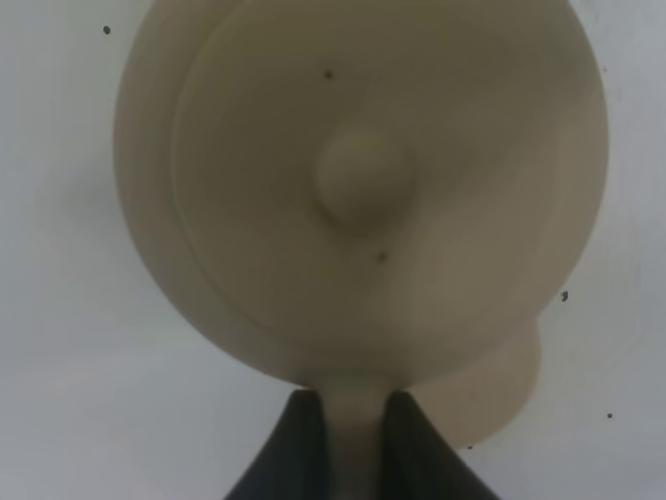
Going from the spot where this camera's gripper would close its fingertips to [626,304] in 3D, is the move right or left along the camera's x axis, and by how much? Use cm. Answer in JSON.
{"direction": "right", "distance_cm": 11.9}

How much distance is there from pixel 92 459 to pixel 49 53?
20.9 cm

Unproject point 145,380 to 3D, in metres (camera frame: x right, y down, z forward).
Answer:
(-0.097, 0.063, 0.318)

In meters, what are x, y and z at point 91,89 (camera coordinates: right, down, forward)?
(-0.097, -0.065, 0.250)

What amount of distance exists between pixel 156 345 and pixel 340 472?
221 mm

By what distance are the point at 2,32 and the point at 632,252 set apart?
0.261 meters

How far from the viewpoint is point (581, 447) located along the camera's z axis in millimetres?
311

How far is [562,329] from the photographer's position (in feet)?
0.921

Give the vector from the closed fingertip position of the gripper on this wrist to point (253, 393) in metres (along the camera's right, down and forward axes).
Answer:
(-0.046, 0.039, 0.191)

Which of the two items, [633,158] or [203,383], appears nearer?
[633,158]

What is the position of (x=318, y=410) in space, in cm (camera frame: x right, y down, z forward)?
(-0.3, 2.7, 10.9)

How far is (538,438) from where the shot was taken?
31.2 centimetres

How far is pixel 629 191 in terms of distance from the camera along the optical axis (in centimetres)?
24.7

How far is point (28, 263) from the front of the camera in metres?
0.290

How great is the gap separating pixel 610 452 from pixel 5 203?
0.990ft

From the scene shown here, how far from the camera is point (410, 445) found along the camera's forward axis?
96mm

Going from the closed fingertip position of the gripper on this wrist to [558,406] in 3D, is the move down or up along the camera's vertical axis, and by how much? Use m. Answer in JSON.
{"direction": "down", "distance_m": 0.042}

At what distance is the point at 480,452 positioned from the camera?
321 mm

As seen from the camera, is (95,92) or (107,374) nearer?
(95,92)

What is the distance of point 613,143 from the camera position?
0.783 feet

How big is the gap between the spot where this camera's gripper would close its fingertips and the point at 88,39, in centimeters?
18.7

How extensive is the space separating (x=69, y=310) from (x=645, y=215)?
258 mm

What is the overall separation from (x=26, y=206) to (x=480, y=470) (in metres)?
0.251

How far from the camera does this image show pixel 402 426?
103 mm

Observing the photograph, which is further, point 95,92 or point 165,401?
point 165,401
